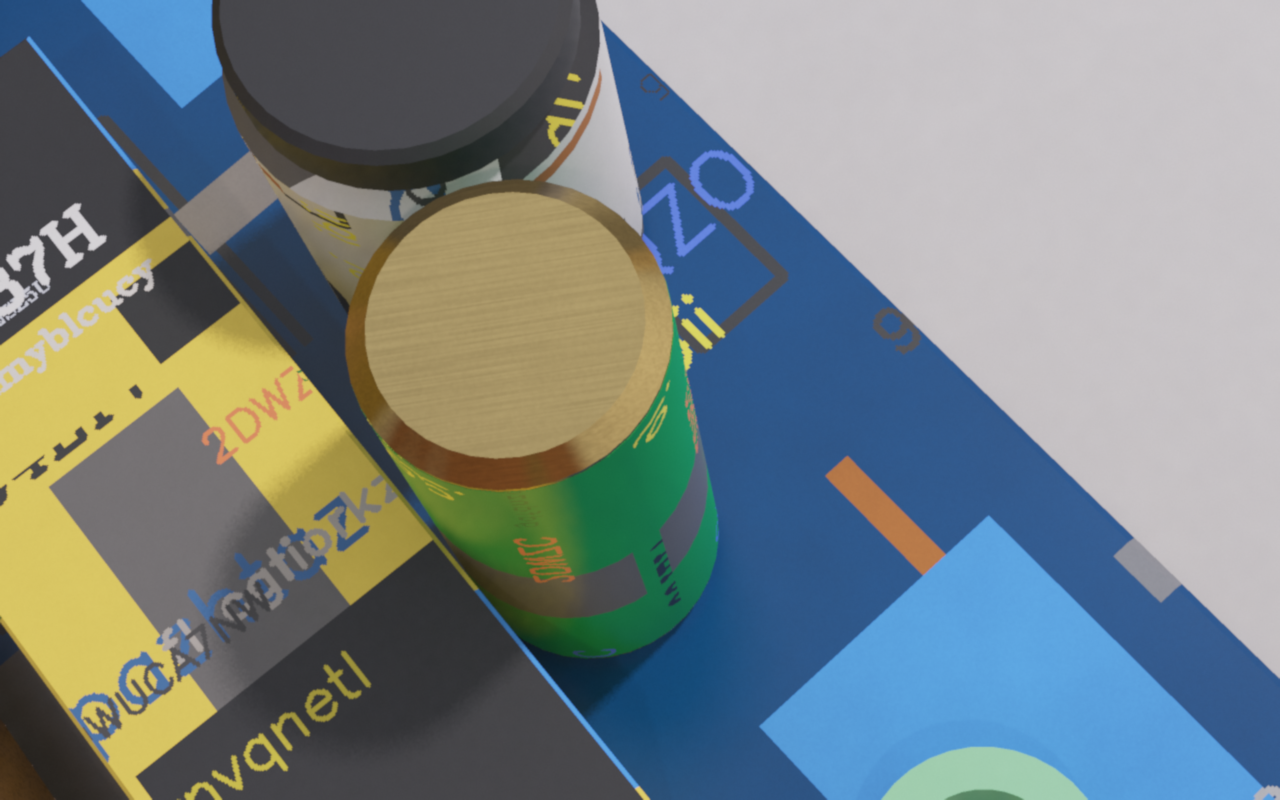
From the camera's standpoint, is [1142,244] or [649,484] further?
[1142,244]

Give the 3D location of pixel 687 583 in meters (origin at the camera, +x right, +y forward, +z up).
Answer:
(0.009, 0.472, -0.037)

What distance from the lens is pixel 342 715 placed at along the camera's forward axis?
0.417 m

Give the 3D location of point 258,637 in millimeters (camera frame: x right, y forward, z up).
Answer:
(-68, 423, -43)

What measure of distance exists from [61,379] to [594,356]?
12.3cm

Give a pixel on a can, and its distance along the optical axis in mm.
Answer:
[540,411], 370 mm

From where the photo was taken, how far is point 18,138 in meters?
0.459

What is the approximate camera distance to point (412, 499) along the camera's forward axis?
0.508 metres

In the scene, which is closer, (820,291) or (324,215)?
(324,215)

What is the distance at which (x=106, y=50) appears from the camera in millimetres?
549

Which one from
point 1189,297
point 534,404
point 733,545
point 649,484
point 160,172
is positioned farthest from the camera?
point 1189,297

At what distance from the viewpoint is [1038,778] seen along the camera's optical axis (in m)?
0.459

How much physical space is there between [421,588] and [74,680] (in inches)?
2.54

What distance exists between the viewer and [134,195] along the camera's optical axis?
45.3cm

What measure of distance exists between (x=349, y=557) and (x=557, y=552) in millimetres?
43

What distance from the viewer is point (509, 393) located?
1.217 ft

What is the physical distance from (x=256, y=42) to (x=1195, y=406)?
3.337 ft

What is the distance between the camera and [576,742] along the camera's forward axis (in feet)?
1.351
